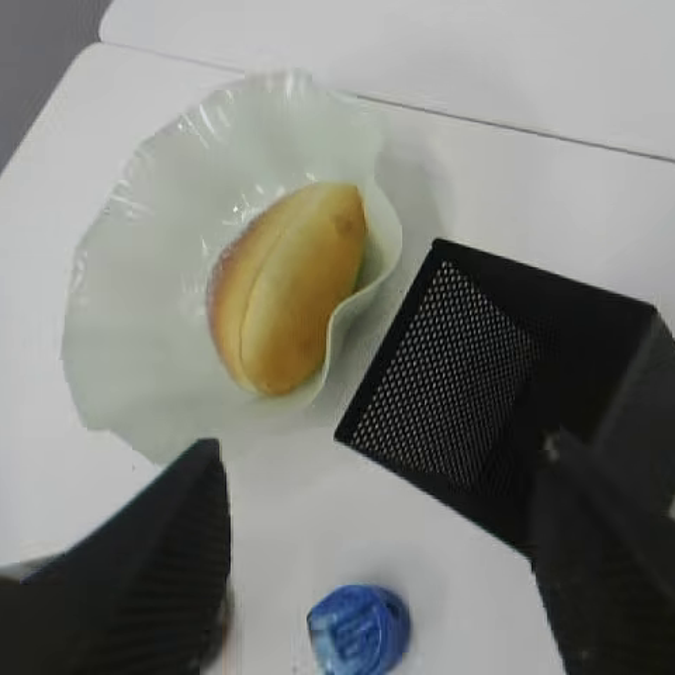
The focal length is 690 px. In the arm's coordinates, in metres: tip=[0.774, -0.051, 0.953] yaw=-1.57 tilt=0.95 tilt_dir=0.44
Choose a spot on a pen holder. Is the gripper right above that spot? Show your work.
Pen holder: at (492, 381)
Spot straight below the gripper: (603, 531)
Error right in the picture ≈ -0.025 m
Error up in the picture ≈ 0.053 m
Picture right, in the arm's axes = (cos(yaw), sin(yaw)) = (cos(-1.57), sin(-1.57)) = (0.001, -1.000)
Picture up, in the arm's axes = (-sin(yaw), cos(yaw)) = (1.000, 0.001)
Move = error right × picture right + error up × picture up = -0.025 × (0.001, -1.000) + 0.053 × (1.000, 0.001) = (0.053, 0.025) m
Goal = tip + move = (0.774, -0.051) + (0.053, 0.025) = (0.827, -0.026) m
Length of the move = √(0.053² + 0.025²) = 0.059 m
Lined up (within 0.02 m)? 0.059 ≥ 0.02, so no
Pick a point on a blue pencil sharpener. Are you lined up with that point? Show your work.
Blue pencil sharpener: at (359, 627)
Spot straight below the gripper: (603, 531)
Error right in the picture ≈ -0.097 m
Error up in the picture ≈ -0.032 m
Picture right, in the arm's axes = (cos(yaw), sin(yaw)) = (cos(-1.57), sin(-1.57)) = (0.001, -1.000)
Picture up, in the arm's axes = (-sin(yaw), cos(yaw)) = (1.000, 0.001)
Move = error right × picture right + error up × picture up = -0.097 × (0.001, -1.000) + (-0.032) × (1.000, 0.001) = (-0.032, 0.097) m
Goal = tip + move = (0.774, -0.051) + (-0.032, 0.097) = (0.742, 0.046) m
Length of the move = √((-0.032)² + 0.097²) = 0.102 m
Lined up (within 0.02 m)? 0.102 ≥ 0.02, so no
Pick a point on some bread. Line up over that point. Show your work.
Bread: at (283, 288)
Spot straight below the gripper: (603, 531)
Error right in the picture ≈ -0.110 m
Error up in the picture ≈ 0.104 m
Picture right, in the arm's axes = (cos(yaw), sin(yaw)) = (cos(-1.57), sin(-1.57)) = (0.001, -1.000)
Picture up, in the arm's axes = (-sin(yaw), cos(yaw)) = (1.000, 0.001)
Move = error right × picture right + error up × picture up = -0.110 × (0.001, -1.000) + 0.104 × (1.000, 0.001) = (0.104, 0.110) m
Goal = tip + move = (0.774, -0.051) + (0.104, 0.110) = (0.878, 0.059) m
Length of the move = √(0.104² + 0.110²) = 0.151 m
Lined up already (within 0.02 m)? 0.151 ≥ 0.02, so no
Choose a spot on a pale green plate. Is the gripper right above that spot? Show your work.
Pale green plate: at (142, 324)
Spot straight below the gripper: (603, 531)
Error right in the picture ≈ -0.246 m
Error up in the picture ≈ 0.131 m
Picture right, in the arm's axes = (cos(yaw), sin(yaw)) = (cos(-1.57), sin(-1.57)) = (0.001, -1.000)
Picture up, in the arm's axes = (-sin(yaw), cos(yaw)) = (1.000, 0.001)
Move = error right × picture right + error up × picture up = -0.246 × (0.001, -1.000) + 0.131 × (1.000, 0.001) = (0.131, 0.246) m
Goal = tip + move = (0.774, -0.051) + (0.131, 0.246) = (0.905, 0.195) m
Length of the move = √(0.131² + 0.246²) = 0.279 m
Lined up (within 0.02 m)? 0.279 ≥ 0.02, so no
